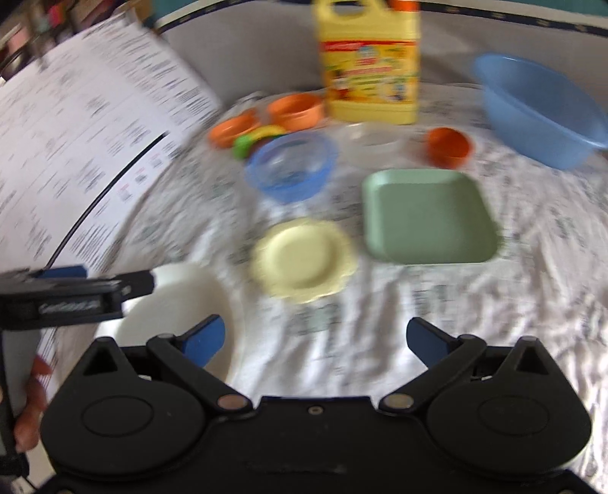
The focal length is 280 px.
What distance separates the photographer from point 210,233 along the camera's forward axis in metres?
0.330

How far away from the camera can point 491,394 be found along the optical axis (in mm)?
51

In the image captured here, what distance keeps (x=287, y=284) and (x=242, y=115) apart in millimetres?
378

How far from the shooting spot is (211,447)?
0.136 feet

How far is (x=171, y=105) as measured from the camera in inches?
20.49

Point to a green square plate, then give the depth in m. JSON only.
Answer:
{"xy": [426, 217], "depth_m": 0.293}

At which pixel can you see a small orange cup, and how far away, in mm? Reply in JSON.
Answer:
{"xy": [448, 146], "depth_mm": 339}

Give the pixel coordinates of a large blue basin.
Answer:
(540, 110)

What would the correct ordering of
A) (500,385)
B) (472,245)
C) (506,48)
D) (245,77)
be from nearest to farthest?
(500,385) < (472,245) < (506,48) < (245,77)

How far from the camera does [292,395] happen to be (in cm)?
20.4

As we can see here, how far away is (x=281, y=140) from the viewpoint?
342 mm

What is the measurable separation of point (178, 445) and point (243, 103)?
2.068 feet

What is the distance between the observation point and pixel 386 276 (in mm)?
257

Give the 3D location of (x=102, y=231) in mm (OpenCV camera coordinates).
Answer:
(-359, -33, 376)

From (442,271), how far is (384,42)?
0.318 m

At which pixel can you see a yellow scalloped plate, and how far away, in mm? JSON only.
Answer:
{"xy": [302, 260], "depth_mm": 279}

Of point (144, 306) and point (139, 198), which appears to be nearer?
point (144, 306)

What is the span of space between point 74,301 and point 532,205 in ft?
1.495

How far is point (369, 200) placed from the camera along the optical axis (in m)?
0.319

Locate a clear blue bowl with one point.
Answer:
[291,167]

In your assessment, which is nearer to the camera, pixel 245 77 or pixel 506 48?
pixel 506 48

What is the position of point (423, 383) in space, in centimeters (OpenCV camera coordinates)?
(2.7, 3.3, 6.2)
